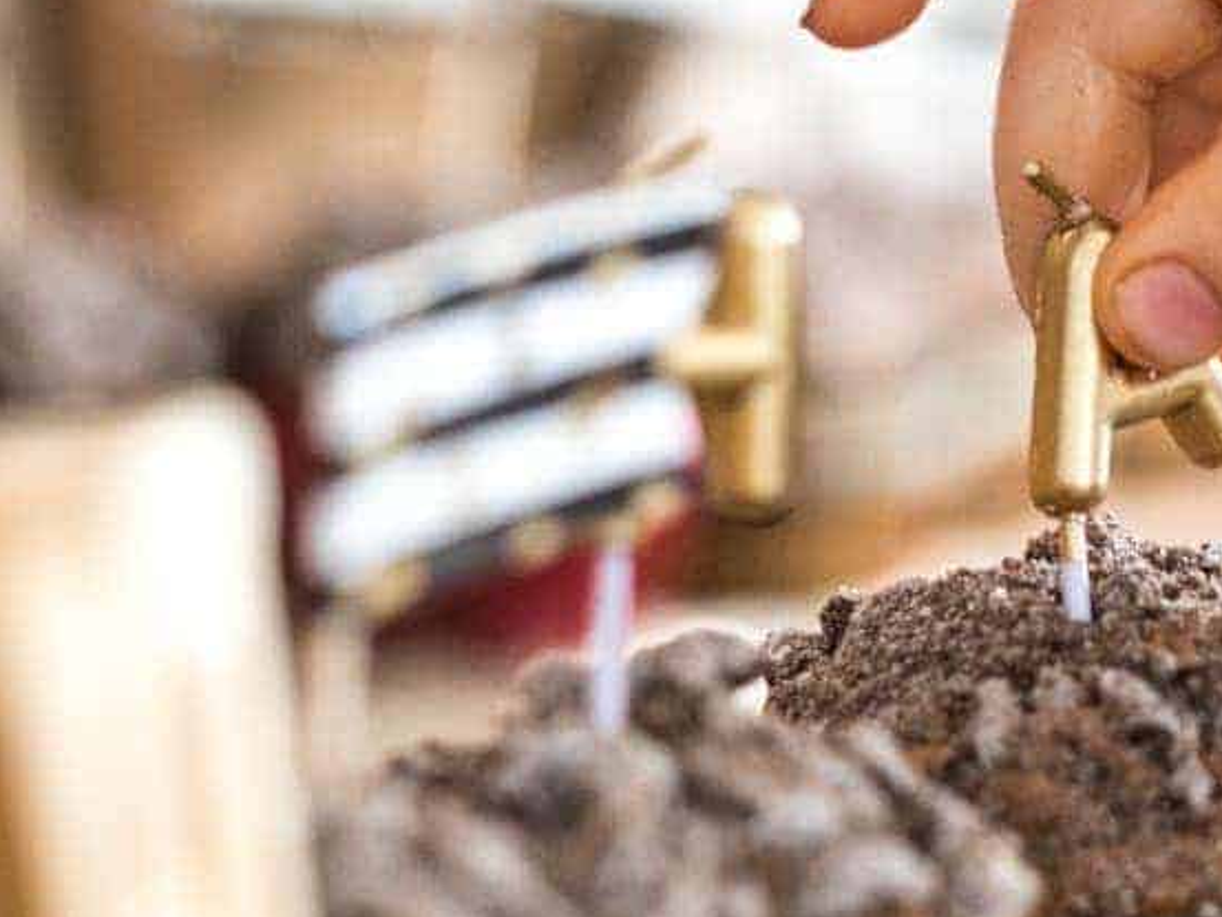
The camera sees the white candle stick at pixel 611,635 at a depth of 36.1 centimetres.
